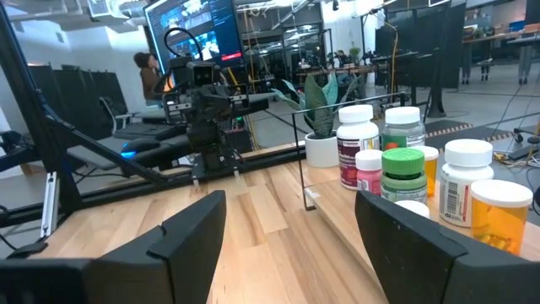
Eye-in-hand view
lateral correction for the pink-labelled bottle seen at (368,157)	Right.
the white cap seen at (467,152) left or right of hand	Right.
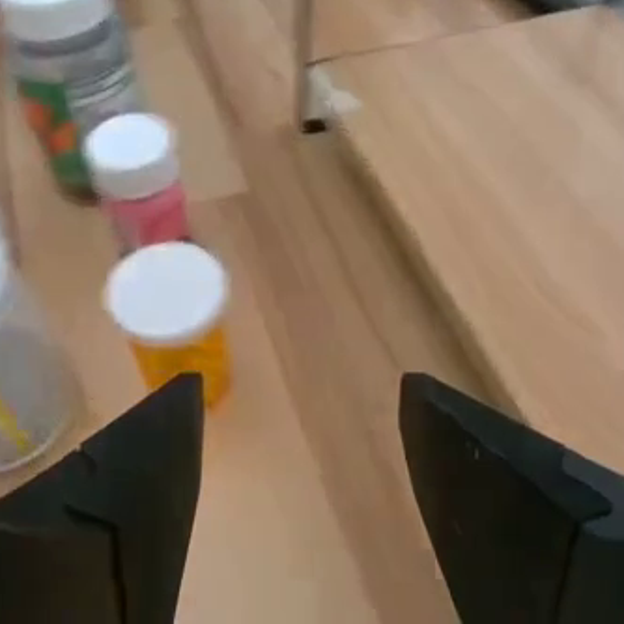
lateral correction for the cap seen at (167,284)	Left.
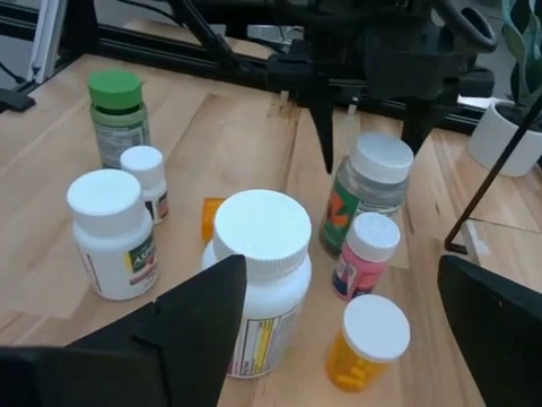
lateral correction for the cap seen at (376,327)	Right.
